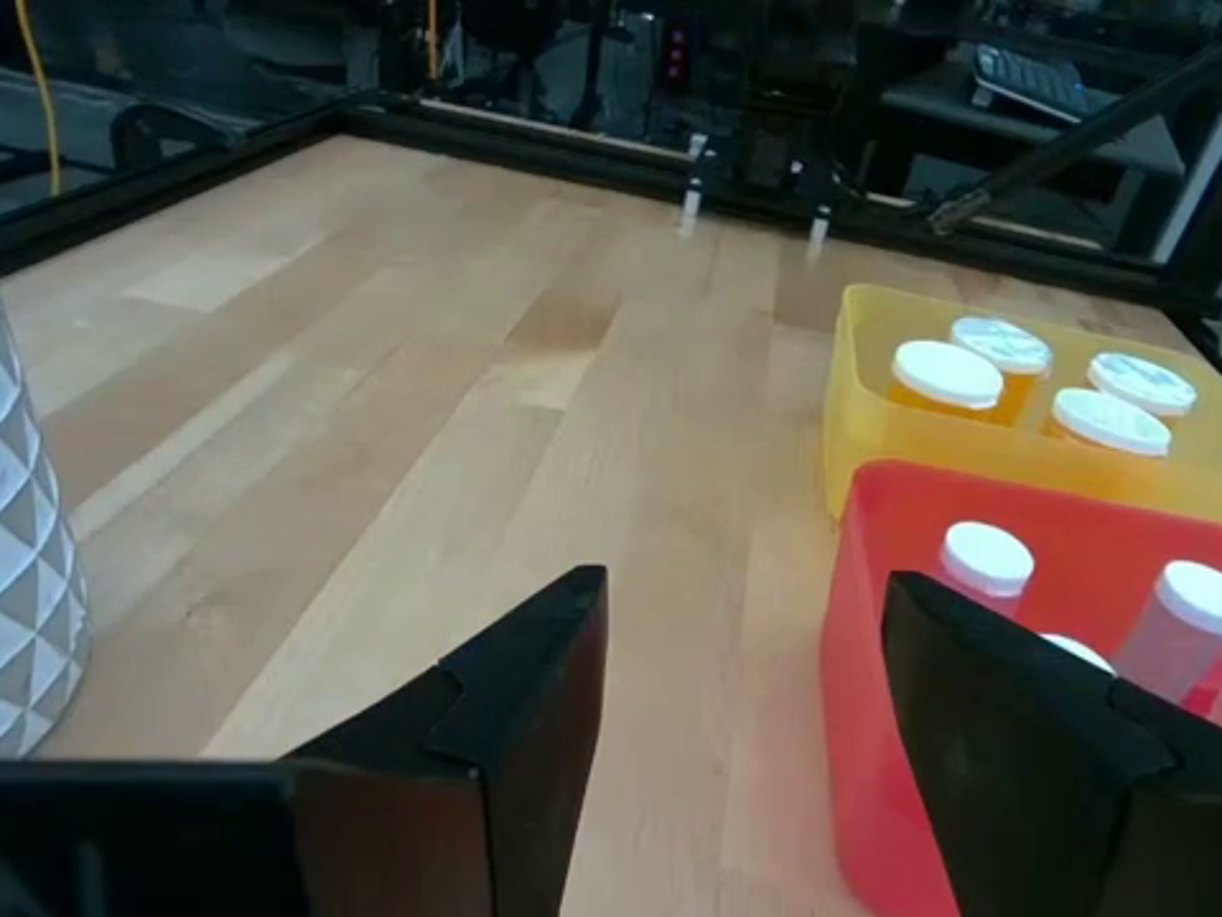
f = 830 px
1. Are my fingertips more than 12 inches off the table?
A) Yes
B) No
B
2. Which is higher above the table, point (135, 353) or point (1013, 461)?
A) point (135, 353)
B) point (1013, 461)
B
